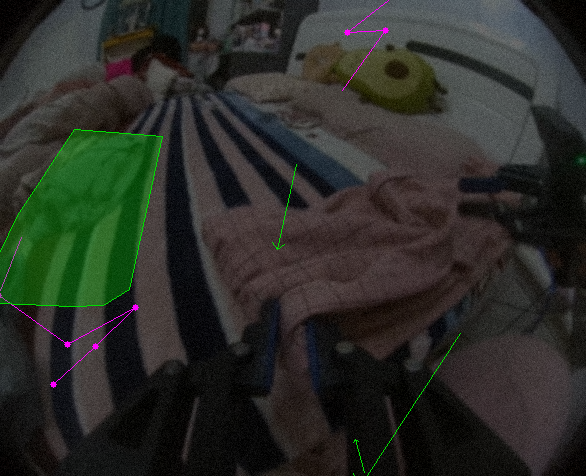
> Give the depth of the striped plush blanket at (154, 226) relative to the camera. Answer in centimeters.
Roughly 22.0 centimeters from the viewpoint.
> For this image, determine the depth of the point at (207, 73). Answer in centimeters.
134.2 centimeters or so.
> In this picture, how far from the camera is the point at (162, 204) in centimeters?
Close to 25.1 centimeters.
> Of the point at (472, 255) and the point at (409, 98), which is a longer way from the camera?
My answer is the point at (409, 98).
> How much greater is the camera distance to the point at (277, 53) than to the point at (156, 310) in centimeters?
Just about 95.3 centimeters.
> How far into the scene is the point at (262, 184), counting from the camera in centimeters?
30.5 centimeters from the camera.
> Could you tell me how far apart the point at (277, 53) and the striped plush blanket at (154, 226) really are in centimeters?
Best guess: 156.9 centimeters.
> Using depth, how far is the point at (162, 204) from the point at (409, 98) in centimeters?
It's about 73.2 centimeters.
